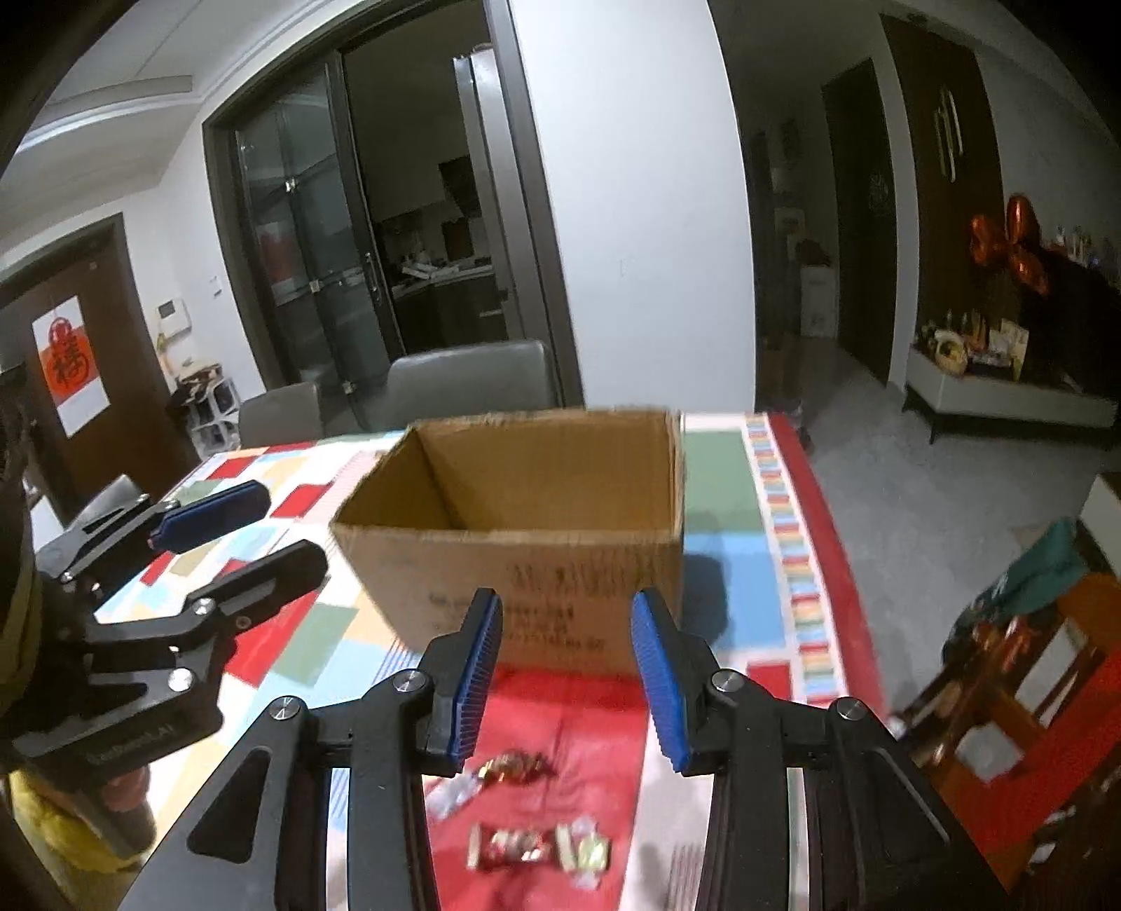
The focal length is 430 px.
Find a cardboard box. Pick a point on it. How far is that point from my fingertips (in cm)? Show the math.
Where the fingertips would meet: at (570, 601), depth ~ 12.9 cm
Cardboard box: at (558, 510), depth ~ 40.1 cm
Forward = object depth - fingertip depth = 40.1 - 12.9 = 27.2 cm
Right of the fingertips ~ -0.9 cm
Down from the fingertips ~ -1.1 cm
Straight-line distance = sqrt(forward**2 + right**2 + down**2) = sqrt(27.2**2 + (-0.9)**2 + (-1.1)**2) = 27.2 cm
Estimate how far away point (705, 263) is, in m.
1.15
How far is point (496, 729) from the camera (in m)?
0.28
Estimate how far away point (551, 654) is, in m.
0.30
